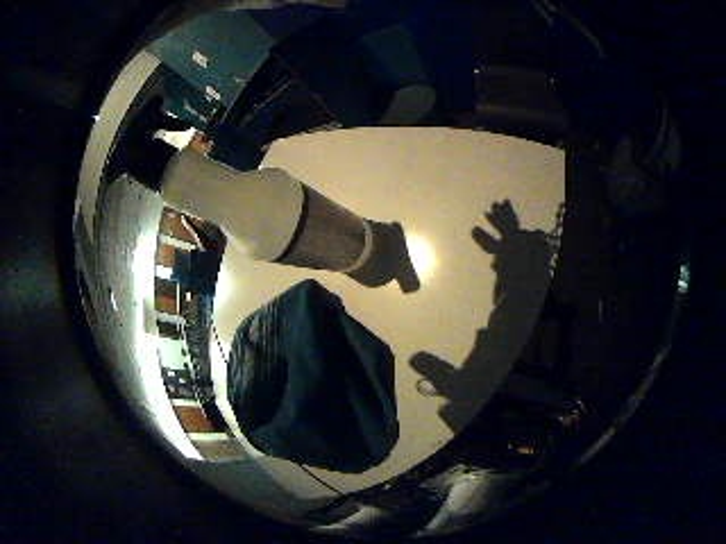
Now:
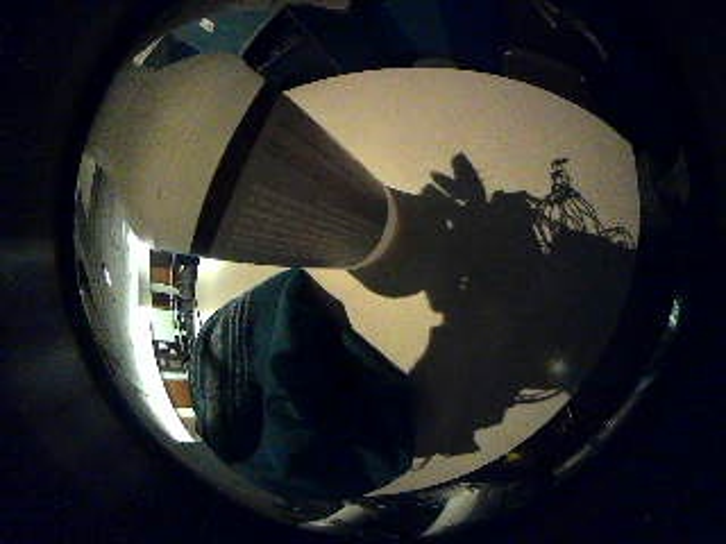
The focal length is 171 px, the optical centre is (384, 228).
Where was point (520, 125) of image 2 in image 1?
[448, 165]
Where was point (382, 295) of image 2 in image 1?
[363, 287]
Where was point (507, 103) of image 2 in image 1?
[441, 148]
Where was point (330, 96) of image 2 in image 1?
[323, 150]
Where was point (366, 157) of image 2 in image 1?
[350, 200]
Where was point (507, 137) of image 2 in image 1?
[436, 177]
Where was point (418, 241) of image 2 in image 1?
[382, 252]
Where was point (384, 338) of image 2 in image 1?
[367, 315]
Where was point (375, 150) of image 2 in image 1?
[355, 195]
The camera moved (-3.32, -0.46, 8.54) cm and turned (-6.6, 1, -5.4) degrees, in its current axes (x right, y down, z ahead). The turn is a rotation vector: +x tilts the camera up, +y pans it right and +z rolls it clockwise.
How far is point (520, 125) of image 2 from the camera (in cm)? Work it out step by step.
Same point in image 1: (448, 165)
Lens distortion: too large to triangulate
Estimated depth ≈ 10.8 cm
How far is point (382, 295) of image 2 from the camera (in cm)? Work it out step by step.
Same point in image 1: (363, 287)
Lens distortion: small
Without the rotation = (363, 287) rotated by (6.6, -1, 5.4) degrees = (356, 264)
Disparity in y = 264 − 295 = -31 px
Pixels from centre = 264 − 228 = 36 px
Depth = (focal length × move down − pixels from centre × move ahead) / disparity = (171 × (-0.46) − 36 × 8.54) / (-31) = (-78.66 − 307.44) / (-31) = -386.1 / (-31) = 12.5 cm
